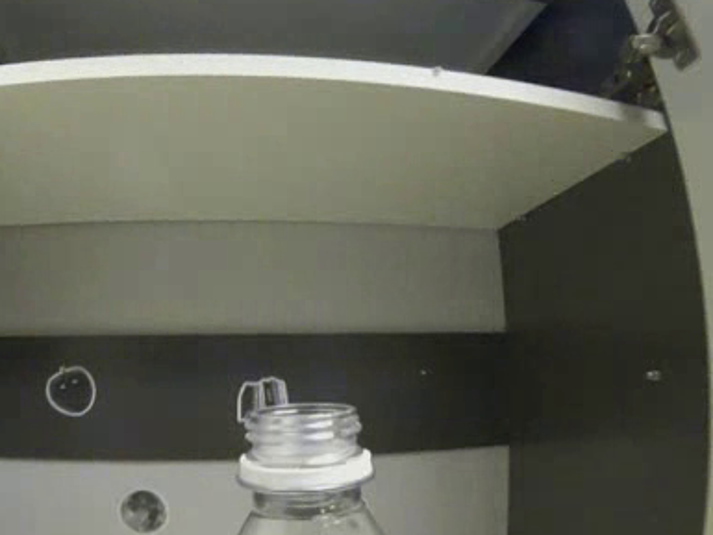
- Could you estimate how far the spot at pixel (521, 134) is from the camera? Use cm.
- Maybe 35.8 centimeters.
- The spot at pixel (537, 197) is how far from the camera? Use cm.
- 47.3 centimeters, roughly.
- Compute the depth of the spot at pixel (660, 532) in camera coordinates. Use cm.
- I'd estimate 29.7 centimeters.
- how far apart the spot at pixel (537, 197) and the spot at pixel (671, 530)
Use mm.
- My estimate is 305 millimeters.
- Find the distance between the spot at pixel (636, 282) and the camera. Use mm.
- It's roughly 360 millimeters from the lens.
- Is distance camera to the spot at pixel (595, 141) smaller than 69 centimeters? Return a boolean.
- true
